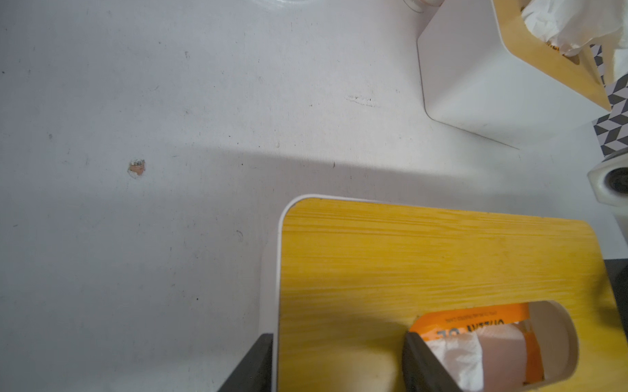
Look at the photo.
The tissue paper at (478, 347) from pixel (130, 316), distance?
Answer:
~0.195 m.
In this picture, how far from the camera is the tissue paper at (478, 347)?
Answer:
~0.106 m.
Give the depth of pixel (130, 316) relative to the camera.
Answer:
~0.140 m.
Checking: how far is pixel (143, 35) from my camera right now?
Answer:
~0.196 m.
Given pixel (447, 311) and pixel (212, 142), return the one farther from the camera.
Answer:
Pixel (212, 142).
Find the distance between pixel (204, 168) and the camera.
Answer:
~0.181 m.
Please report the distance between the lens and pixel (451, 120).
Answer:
~0.277 m.
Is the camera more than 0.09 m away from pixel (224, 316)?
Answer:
Yes.
